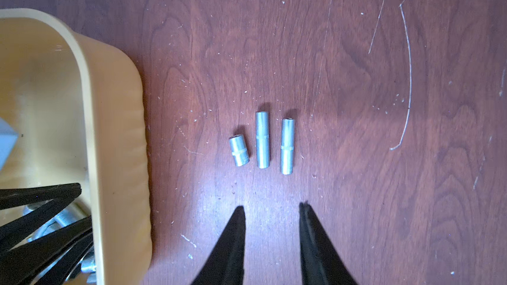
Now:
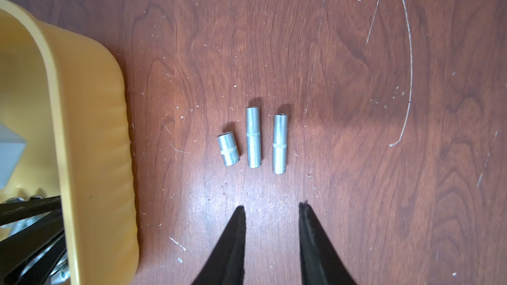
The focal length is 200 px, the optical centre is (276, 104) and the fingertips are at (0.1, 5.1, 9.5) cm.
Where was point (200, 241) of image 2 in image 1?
[210, 238]
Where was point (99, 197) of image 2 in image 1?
[120, 195]
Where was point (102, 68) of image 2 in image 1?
[124, 74]
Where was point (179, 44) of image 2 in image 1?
[194, 52]
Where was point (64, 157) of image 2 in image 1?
[94, 157]
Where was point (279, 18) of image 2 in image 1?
[287, 29]
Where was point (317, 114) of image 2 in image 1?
[322, 118]
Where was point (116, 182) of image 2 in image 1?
[134, 180]
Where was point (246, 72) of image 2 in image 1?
[256, 79]
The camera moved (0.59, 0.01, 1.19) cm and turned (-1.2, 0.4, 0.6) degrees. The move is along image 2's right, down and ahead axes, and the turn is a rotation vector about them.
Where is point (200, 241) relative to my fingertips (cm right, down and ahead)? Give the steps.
In image 1: (210, 238)
Lens distortion: small
With the camera's turn undone = (210, 238) rotated by (1.2, -0.4, -0.6) degrees = (211, 233)
Shift in x = 211 − 200 = 11 px
Pixels from centre = 211 − 276 = -65 px
Depth = (focal length × move right − pixels from centre × move ahead) ÷ shift = (200 × 0.59 − (-65) × 1.19) ÷ 11 = (118 − (-77.35)) ÷ 11 = 195.35 ÷ 11 = 17.8 cm
Right of the camera ≈ -6.7 cm
Down from the camera ≈ 11.4 cm
From the fingertips = (right, down, depth) − fingertips = (-6.7, 11.4, 17.8) − (0.1, 5.1, 9.5) = (-6.8, 6.3, 8.3) cm
Would closing now pinch that exact spot? no
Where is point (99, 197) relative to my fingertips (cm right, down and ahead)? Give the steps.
In image 1: (120, 195)
Lens distortion: small
With the camera's turn undone = (120, 195) rotated by (1.2, -0.4, -0.6) degrees = (120, 192)
Shift in x = 120 − 99 = 21 px
Pixels from centre = 120 − 276 = -156 px
Depth = (focal length × move right − pixels from centre × move ahead) ÷ shift = (200 × 0.59 − (-156) × 1.19) ÷ 21 = (118 − (-185.64)) ÷ 21 = 303.64 ÷ 21 = 14.5 cm
Right of the camera ≈ -12.8 cm
Down from the camera ≈ 6.3 cm
From the fingertips = (right, down, depth) − fingertips = (-12.8, 6.3, 14.5) − (0.1, 5.1, 9.5) = (-12.9, 1.2, 5.0) cm
Would closing now pinch that exact spot? no
